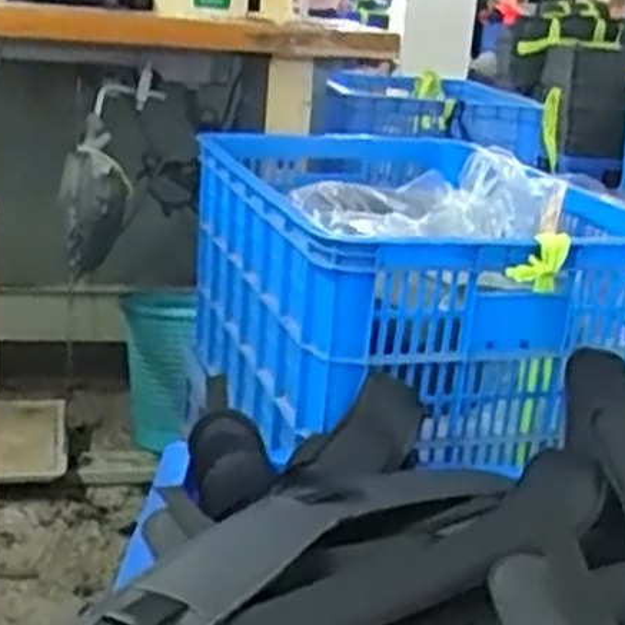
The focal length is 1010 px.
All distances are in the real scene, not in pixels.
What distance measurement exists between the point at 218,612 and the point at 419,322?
0.444 metres

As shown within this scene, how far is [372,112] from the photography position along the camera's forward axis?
191.1 cm

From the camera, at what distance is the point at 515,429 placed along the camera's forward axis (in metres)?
1.031

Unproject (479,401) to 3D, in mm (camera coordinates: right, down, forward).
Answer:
(167, 88, 1018)

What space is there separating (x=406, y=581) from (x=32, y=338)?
4.339 feet

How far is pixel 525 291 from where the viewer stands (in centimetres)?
98.8

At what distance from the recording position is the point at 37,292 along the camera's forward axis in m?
1.809

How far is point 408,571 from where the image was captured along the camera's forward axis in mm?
661

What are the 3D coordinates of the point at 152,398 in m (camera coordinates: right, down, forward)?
(-0.264, 0.140, 1.685)

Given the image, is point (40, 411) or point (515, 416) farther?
point (40, 411)

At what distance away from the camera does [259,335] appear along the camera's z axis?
1.149 meters

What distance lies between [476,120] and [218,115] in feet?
1.845

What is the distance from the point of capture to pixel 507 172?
120.2 cm

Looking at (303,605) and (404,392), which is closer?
(303,605)

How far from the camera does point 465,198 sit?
1.203 meters

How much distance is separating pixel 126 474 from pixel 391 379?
873 millimetres

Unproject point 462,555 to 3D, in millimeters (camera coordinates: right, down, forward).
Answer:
(99, 160, 683)

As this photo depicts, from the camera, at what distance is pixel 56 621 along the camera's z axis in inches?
52.64

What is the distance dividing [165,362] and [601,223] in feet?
2.462

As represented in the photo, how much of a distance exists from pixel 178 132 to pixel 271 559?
120.2cm

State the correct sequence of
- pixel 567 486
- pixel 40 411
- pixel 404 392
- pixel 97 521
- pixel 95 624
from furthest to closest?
pixel 40 411 → pixel 97 521 → pixel 404 392 → pixel 567 486 → pixel 95 624

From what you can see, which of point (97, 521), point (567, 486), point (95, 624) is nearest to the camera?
point (95, 624)

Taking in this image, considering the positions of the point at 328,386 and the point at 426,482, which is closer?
the point at 426,482
